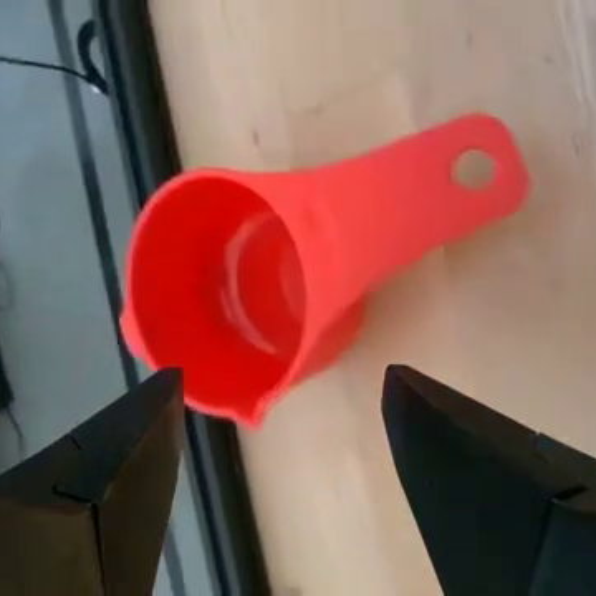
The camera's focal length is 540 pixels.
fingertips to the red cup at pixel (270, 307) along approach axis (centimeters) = 11
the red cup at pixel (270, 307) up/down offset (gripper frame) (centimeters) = down 2
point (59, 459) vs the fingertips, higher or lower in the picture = lower
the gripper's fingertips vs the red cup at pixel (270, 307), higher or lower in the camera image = lower
